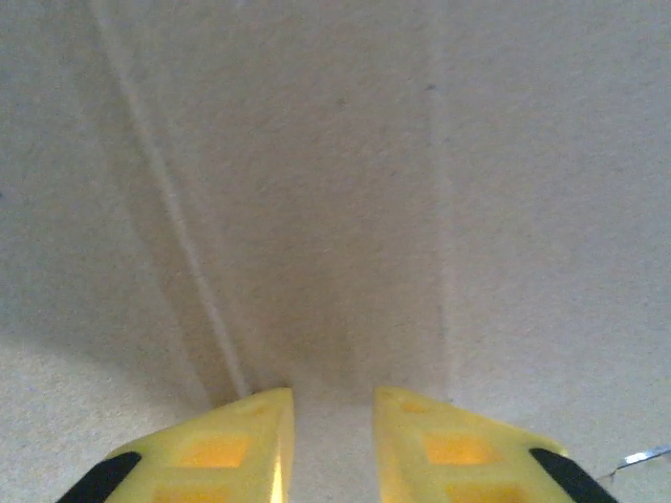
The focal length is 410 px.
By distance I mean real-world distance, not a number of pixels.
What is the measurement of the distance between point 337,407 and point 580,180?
8.7 cm

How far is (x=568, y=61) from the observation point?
90 mm

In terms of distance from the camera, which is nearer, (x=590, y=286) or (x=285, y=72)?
(x=285, y=72)

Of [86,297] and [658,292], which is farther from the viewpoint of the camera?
[658,292]

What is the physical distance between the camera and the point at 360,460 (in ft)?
0.402

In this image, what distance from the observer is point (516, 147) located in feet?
0.311

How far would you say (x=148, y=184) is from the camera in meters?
0.074

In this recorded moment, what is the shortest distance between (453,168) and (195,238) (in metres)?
0.057

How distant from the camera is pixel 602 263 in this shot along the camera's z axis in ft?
0.393

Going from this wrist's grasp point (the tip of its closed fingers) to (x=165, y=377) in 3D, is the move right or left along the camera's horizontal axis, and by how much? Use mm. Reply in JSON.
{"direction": "left", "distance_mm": 37}

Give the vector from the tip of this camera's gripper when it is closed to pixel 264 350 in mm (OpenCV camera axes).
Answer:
(-16, -12, 3)

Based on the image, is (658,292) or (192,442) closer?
(192,442)

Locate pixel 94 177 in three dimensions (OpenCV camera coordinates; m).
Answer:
(-0.041, -0.013, 0.071)

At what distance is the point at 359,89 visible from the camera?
7.9cm

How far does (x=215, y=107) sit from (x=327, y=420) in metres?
0.084

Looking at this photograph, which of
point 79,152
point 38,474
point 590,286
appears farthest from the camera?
point 590,286

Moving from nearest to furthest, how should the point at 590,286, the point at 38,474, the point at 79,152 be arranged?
the point at 79,152 → the point at 38,474 → the point at 590,286

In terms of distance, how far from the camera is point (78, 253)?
0.075m

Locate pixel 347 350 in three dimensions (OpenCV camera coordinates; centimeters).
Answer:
(0.5, 2.5, 10.3)

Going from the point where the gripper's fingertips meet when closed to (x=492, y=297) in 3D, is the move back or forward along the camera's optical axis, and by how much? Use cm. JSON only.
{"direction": "forward", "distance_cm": 1.9}

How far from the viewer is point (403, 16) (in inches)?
2.99

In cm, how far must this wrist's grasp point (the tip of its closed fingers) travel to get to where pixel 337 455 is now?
3.5

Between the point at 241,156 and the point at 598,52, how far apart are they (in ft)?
0.271

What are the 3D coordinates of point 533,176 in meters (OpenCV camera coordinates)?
(0.050, -0.019, 0.100)

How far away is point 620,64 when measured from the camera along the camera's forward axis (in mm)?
94

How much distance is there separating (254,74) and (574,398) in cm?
14.8

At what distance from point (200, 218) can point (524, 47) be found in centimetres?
7.6
